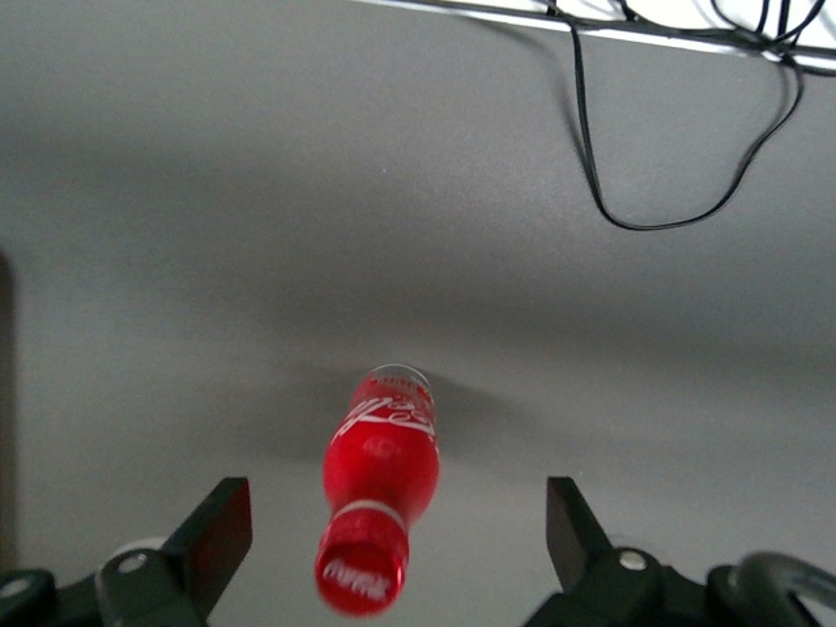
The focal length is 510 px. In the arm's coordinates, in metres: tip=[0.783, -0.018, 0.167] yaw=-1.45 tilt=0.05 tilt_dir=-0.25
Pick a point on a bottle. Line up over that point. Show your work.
Bottle: pixel (382, 456)
Where the gripper would land: (399, 428)
Offset right in the image ≈ -0.006 m
Offset up in the image ≈ -0.006 m
Image right, in the arm's axes = (cos(yaw), sin(yaw)) = (cos(-1.45), sin(-1.45)) = (0.121, -0.993)
Image up, in the arm's axes = (-sin(yaw), cos(yaw)) = (0.993, 0.121)
Move = offset right × image right + offset up × image up = -0.006 × (0.121, -0.993) + (-0.006) × (0.993, 0.121) = (-0.007, 0.005) m
Target = tip + move = (0.783, -0.018) + (-0.007, 0.005) = (0.776, -0.013) m
Length of the move = √((-0.007)² + 0.005²) = 0.009 m
Lined up already (within 0.02 m)? 0.009 < 0.02, so yes
